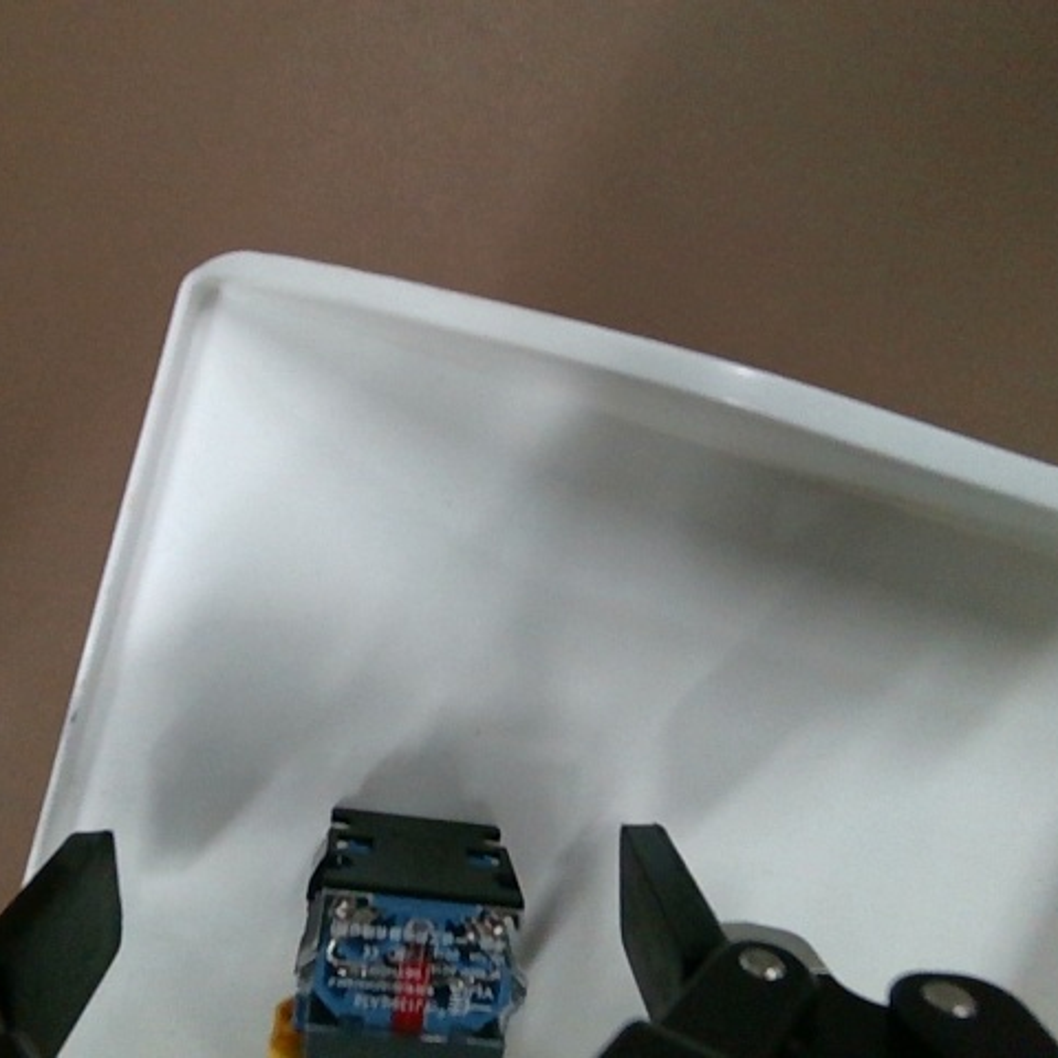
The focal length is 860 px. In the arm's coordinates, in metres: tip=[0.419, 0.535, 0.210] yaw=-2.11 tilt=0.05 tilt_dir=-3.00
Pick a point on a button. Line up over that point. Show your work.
Button: pixel (411, 937)
Spot straight below the gripper: (370, 841)
Error right in the image: about 0.008 m
Error up in the image: about -0.011 m
Image right, in the arm's axes = (cos(yaw), sin(yaw)) = (cos(-2.11), sin(-2.11)) = (-0.513, -0.858)
Image up, in the arm's axes = (-sin(yaw), cos(yaw)) = (0.858, -0.513)
Move = error right * image right + error up * image up = 0.008 * (-0.513, -0.858) + (-0.011) * (0.858, -0.513) = (-0.014, -0.001) m
Target = tip + move = (0.419, 0.535) + (-0.014, -0.001) = (0.405, 0.534) m
Length of the move = sqrt((-0.014)^2 + (-0.001)^2) = 0.014 m
Lined up already (within 0.02 m)? 0.014 < 0.02, so yes
